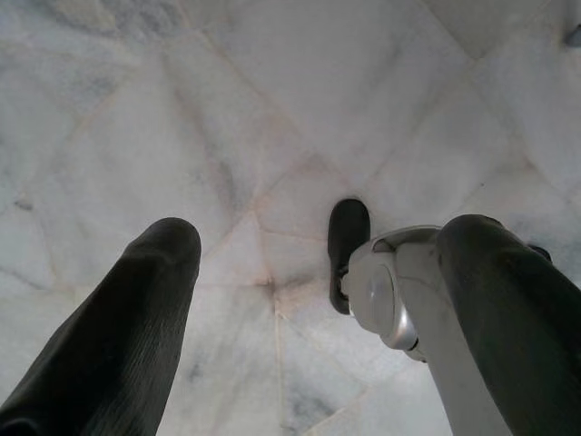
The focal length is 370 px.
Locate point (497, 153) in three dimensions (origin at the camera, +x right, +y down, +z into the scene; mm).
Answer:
(335, -103, 602)

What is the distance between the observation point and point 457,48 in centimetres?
58.8

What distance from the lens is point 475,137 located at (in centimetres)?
60.0

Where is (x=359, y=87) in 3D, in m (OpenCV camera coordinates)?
(0.106, -0.208, 0.593)

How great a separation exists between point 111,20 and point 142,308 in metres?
0.68

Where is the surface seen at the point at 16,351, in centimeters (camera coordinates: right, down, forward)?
(-49.7, 24.2, 65.7)

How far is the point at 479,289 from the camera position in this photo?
8.1 cm

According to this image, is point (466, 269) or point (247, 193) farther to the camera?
point (247, 193)

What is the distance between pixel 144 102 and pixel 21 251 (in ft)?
1.11

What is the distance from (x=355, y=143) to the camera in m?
0.60

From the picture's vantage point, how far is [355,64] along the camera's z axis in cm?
59.0

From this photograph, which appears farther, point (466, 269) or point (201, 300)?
point (201, 300)

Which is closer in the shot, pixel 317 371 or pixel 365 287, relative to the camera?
pixel 365 287

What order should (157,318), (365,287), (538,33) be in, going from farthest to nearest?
(538,33) → (365,287) → (157,318)

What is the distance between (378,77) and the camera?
0.59m

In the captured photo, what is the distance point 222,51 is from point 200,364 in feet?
1.74

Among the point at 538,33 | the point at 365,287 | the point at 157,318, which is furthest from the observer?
the point at 538,33

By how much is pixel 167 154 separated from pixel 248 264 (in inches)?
8.91

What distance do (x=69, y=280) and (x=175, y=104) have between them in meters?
0.35

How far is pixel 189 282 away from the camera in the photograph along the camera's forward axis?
0.09m

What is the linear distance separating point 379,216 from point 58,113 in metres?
0.56

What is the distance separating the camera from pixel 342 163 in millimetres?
604

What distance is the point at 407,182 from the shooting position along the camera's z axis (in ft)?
1.99
